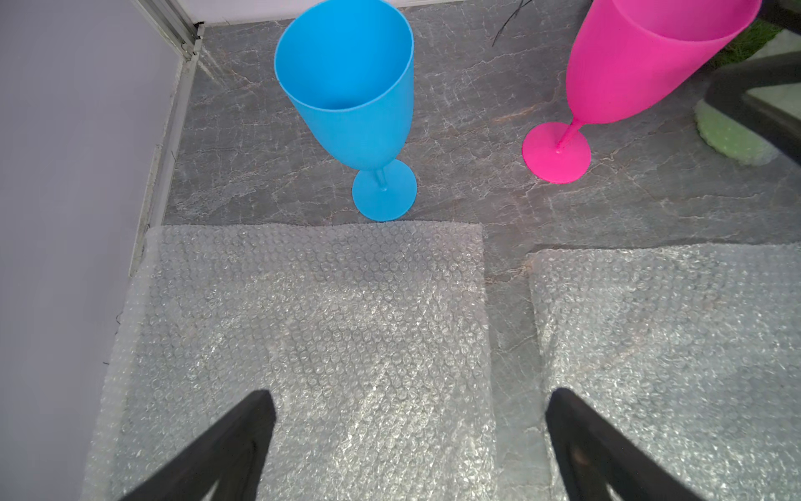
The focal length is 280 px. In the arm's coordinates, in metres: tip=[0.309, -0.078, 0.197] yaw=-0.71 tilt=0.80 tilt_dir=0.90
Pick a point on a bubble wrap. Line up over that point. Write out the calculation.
Bubble wrap: pixel (340, 317)
Spot straight below the gripper: (411, 371)
Gap right in the picture ≈ -0.072 m
Gap up in the picture ≈ 0.048 m
Picture right, in the arm's axes = (cos(yaw), sin(yaw)) = (cos(-0.71), sin(-0.71)) = (0.758, -0.652)
Picture up, in the arm's axes = (-sin(yaw), cos(yaw)) = (0.652, 0.758)
Move = gap right × picture right + gap up × picture up = -0.072 × (0.758, -0.652) + 0.048 × (0.652, 0.758) = (-0.023, 0.083) m
Target = tip + move = (0.309, -0.078) + (-0.023, 0.083) = (0.286, 0.005) m
Distance to move = √((-0.023)² + 0.083²) = 0.086 m
Lined up already (within 0.02 m)? 0.086 ≥ 0.02, so no
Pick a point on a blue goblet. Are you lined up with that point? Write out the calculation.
Blue goblet: pixel (346, 47)
Spot straight below the gripper: (411, 371)
Gap right in the picture ≈ -0.042 m
Gap up in the picture ≈ 0.212 m
Picture right, in the arm's axes = (cos(yaw), sin(yaw)) = (cos(-0.71), sin(-0.71)) = (0.758, -0.652)
Picture up, in the arm's axes = (-sin(yaw), cos(yaw)) = (0.652, 0.758)
Move = gap right × picture right + gap up × picture up = -0.042 × (0.758, -0.652) + 0.212 × (0.652, 0.758) = (0.106, 0.188) m
Target = tip + move = (0.309, -0.078) + (0.106, 0.188) = (0.415, 0.110) m
Distance to move = √(0.106² + 0.188²) = 0.216 m
Lined up (within 0.02 m)? 0.216 ≥ 0.02, so no
